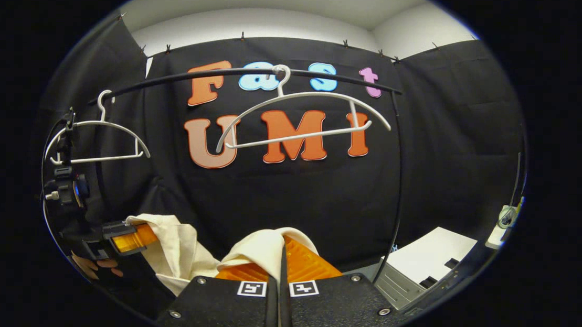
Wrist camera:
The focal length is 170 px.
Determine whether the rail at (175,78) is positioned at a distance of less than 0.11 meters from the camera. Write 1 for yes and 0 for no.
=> 0
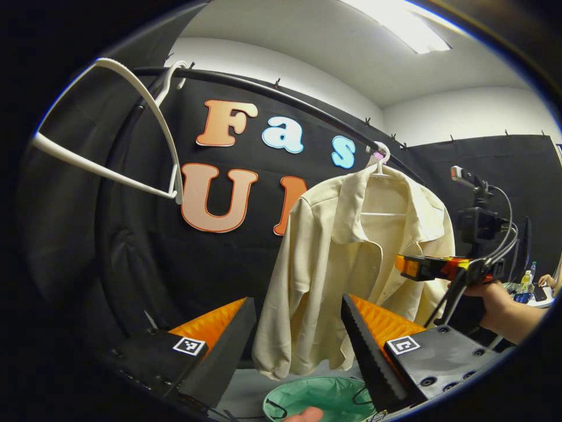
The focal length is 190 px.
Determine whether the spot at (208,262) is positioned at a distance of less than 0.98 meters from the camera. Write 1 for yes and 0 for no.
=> 1
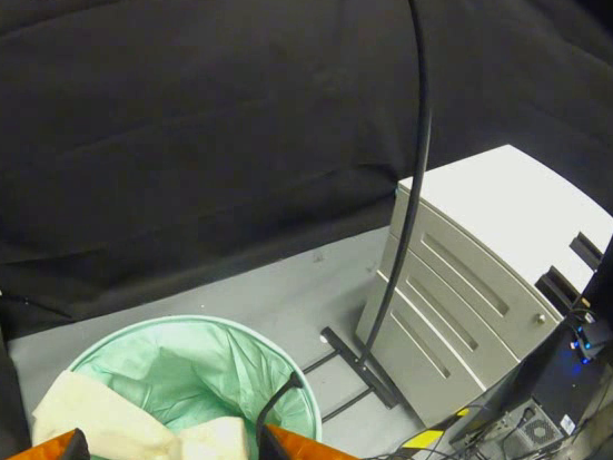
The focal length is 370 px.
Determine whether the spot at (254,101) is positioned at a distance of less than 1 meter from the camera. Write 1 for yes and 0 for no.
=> 1
